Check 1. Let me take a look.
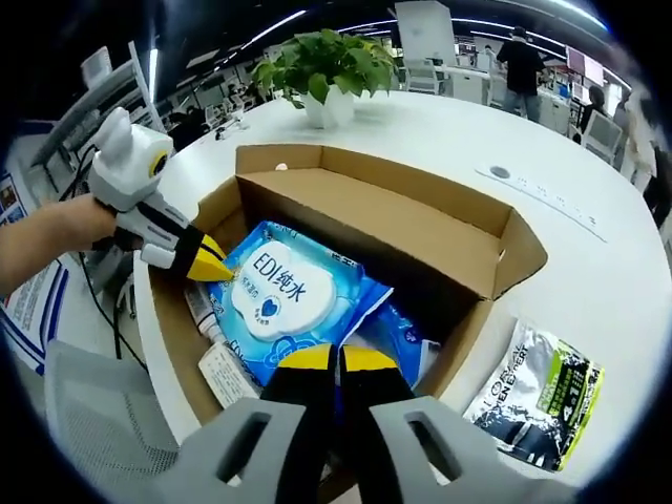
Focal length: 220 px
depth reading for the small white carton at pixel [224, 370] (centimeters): 12
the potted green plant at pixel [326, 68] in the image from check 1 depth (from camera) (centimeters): 39
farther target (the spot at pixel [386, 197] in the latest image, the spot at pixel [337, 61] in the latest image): spot at pixel [337, 61] in the latest image
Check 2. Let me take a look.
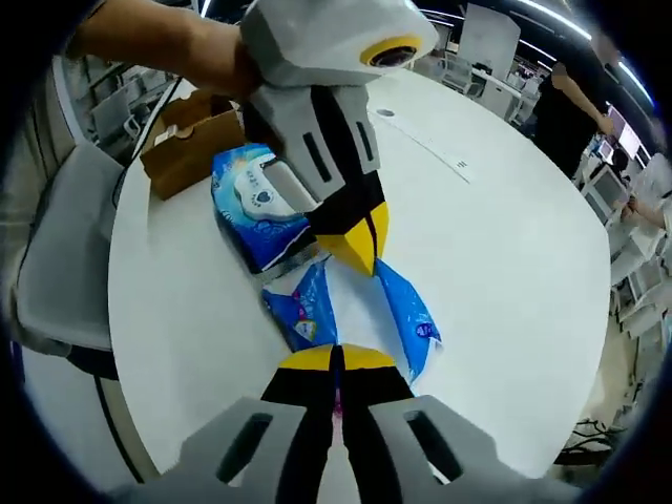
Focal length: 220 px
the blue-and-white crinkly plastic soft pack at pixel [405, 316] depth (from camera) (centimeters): 14
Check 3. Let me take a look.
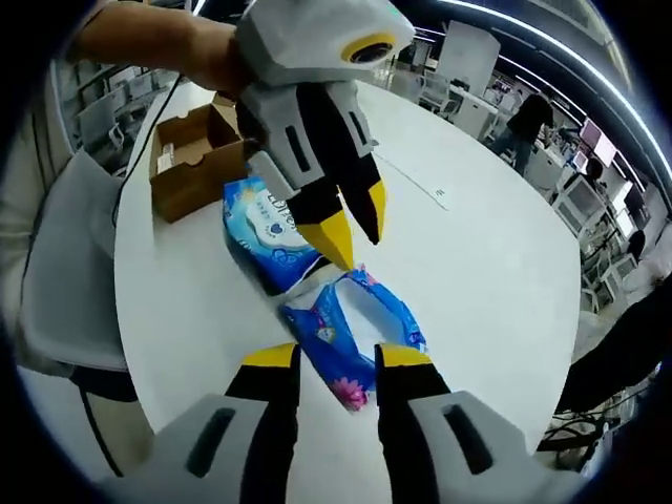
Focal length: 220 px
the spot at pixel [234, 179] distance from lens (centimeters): 31
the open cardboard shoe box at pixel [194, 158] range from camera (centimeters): 39
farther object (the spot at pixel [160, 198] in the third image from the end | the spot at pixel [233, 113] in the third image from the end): spot at pixel [233, 113] in the third image from the end
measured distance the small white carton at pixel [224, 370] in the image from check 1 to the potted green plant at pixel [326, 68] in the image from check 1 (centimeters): 58
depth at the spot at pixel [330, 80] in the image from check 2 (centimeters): 8
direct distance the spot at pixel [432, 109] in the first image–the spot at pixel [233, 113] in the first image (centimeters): 99
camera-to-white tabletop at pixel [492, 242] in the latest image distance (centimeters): 35
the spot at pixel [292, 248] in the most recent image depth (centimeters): 25
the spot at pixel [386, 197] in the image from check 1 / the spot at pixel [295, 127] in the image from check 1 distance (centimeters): 55
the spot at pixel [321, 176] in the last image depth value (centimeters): 12
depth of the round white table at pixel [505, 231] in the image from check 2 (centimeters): 26
